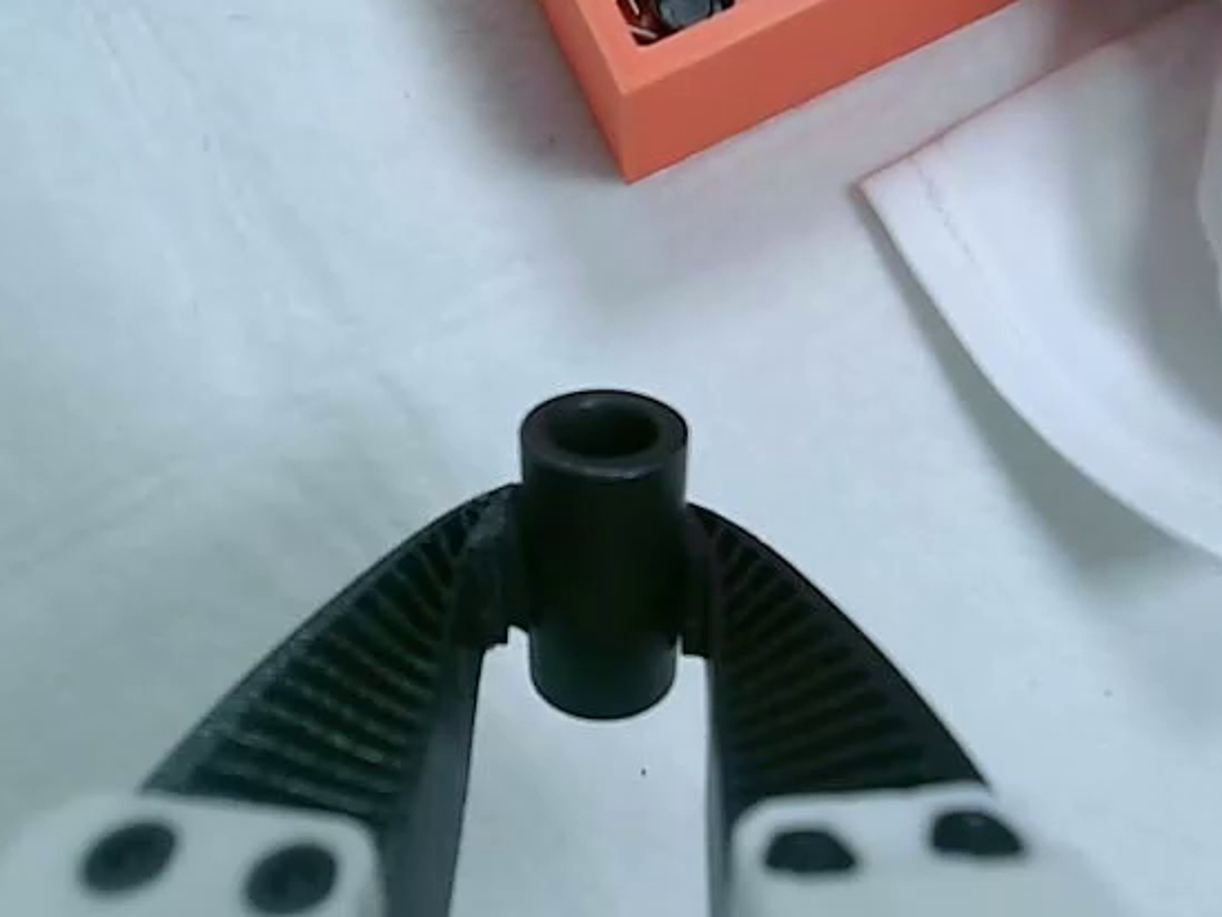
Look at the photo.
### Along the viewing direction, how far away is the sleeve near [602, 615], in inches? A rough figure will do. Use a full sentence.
The z-distance from the camera to the sleeve near [602, 615] is 5 inches.

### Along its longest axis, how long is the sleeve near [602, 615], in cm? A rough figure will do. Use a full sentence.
Based on the photo, the length of the sleeve near [602, 615] is estimated at 4 centimetres.

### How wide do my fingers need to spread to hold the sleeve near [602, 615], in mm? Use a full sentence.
The span of the sleeve near [602, 615] from edge to edge is 21 millimetres.

